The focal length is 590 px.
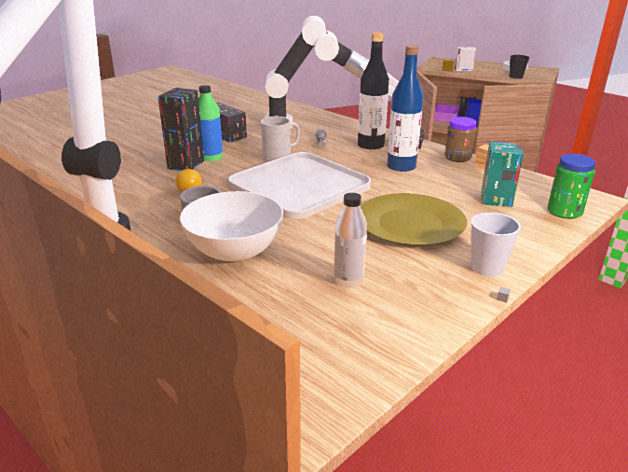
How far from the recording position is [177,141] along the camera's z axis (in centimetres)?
146.6

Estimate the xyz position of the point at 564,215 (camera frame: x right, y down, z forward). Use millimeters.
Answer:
(540, -45, 1286)

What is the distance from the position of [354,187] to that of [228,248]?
458 millimetres

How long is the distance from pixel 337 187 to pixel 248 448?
2.715ft

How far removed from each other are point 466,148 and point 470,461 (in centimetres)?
97.3

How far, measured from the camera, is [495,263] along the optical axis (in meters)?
1.07

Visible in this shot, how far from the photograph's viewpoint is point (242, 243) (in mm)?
1059

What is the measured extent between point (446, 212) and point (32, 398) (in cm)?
118.4

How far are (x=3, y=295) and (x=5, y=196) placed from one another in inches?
15.91

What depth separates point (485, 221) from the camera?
3.649 ft

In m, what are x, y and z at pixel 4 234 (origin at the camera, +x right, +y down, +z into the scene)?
(-0.608, -0.003, 1.133)

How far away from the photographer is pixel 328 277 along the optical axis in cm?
108.8

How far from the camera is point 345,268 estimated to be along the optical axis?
104.0cm

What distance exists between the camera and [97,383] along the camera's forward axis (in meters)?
1.05

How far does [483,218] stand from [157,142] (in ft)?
3.25

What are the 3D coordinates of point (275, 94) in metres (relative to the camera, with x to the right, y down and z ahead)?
(-0.113, -0.410, 1.713)

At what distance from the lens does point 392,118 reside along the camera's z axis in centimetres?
146.5

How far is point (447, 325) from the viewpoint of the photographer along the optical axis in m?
0.97
